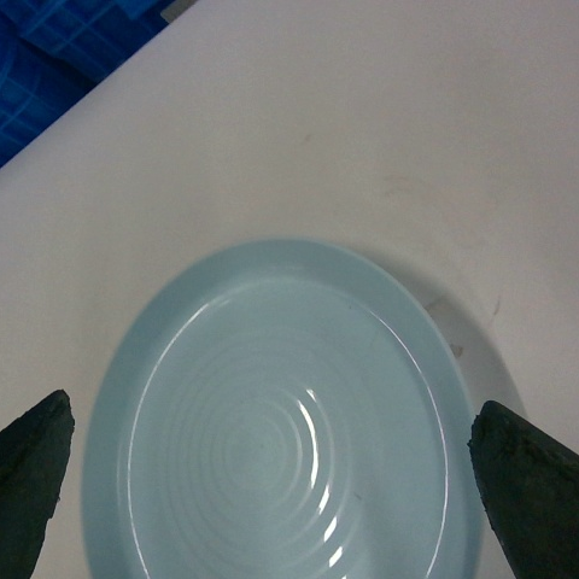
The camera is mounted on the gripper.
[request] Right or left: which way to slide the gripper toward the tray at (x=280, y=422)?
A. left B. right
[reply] B. right
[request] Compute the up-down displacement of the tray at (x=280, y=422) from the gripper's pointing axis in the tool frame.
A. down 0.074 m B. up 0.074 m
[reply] A. down 0.074 m
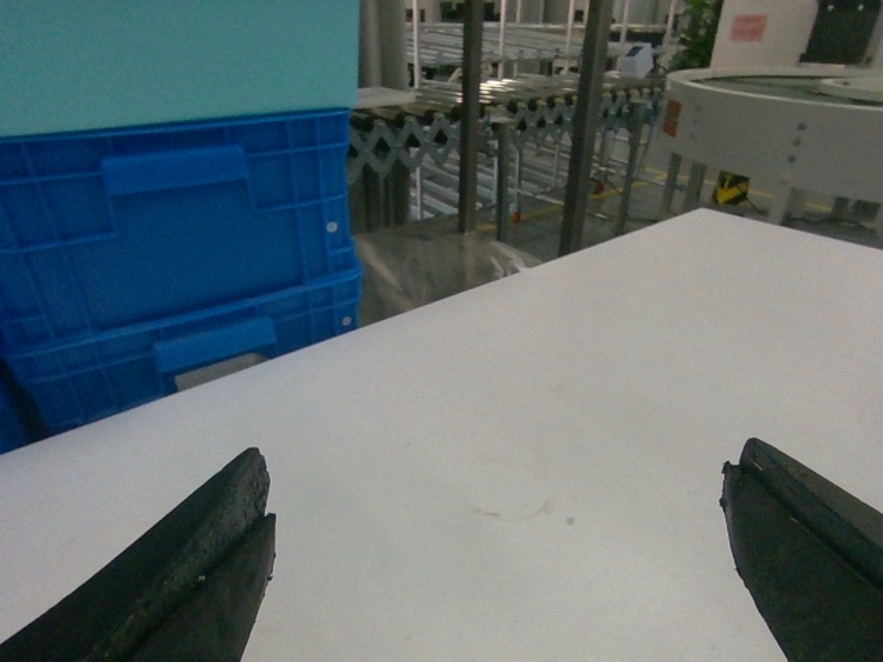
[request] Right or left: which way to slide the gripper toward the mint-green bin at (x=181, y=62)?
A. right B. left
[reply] B. left
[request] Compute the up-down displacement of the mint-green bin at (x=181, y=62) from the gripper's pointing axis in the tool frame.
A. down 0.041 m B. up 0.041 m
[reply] B. up 0.041 m
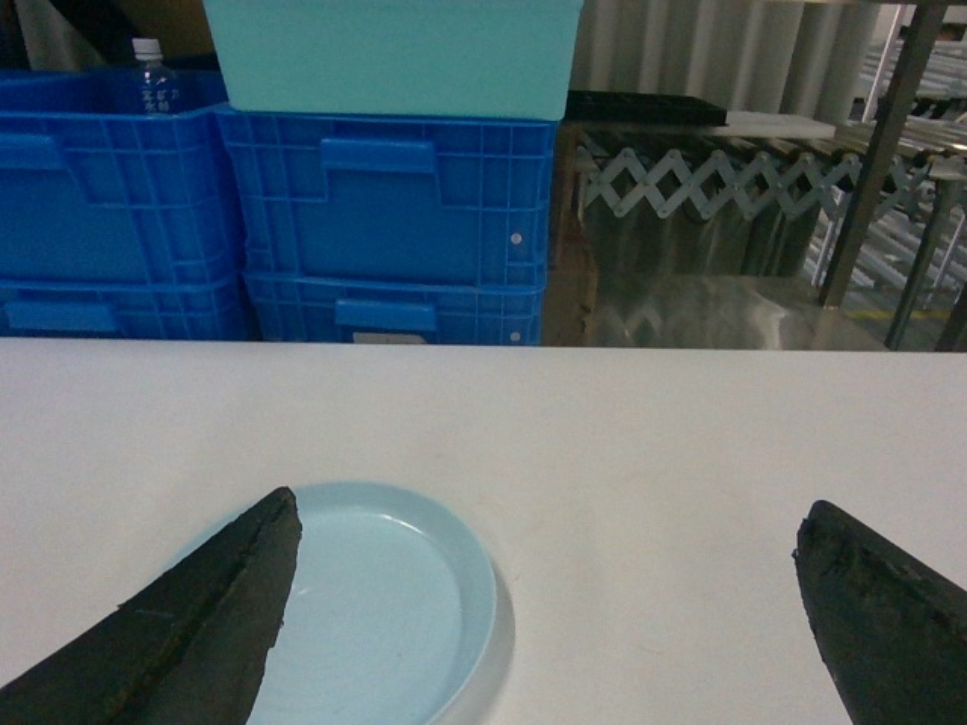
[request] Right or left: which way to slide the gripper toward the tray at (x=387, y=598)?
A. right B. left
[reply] B. left
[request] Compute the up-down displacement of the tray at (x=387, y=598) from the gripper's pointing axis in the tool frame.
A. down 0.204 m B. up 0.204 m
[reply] A. down 0.204 m
